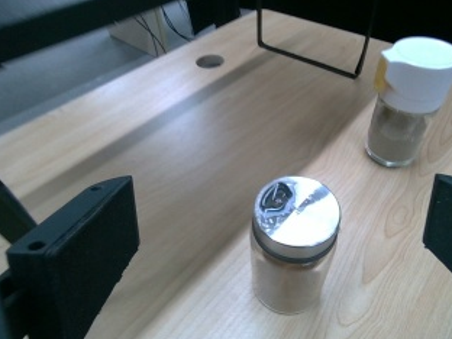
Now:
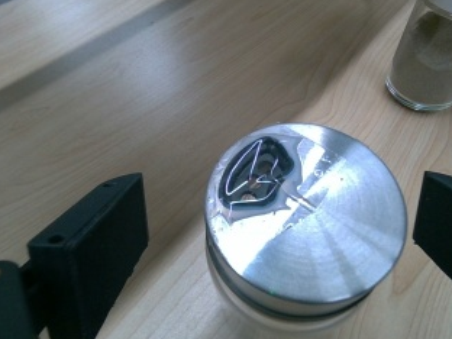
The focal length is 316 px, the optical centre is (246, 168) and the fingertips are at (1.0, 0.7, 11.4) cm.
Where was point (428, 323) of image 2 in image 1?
[383, 301]
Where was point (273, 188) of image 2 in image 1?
[283, 204]
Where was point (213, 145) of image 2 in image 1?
[246, 187]
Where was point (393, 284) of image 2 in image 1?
[362, 277]
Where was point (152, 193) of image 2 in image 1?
[205, 219]
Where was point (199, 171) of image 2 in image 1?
[238, 204]
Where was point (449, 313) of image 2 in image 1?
[397, 296]
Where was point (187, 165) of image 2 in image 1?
[229, 201]
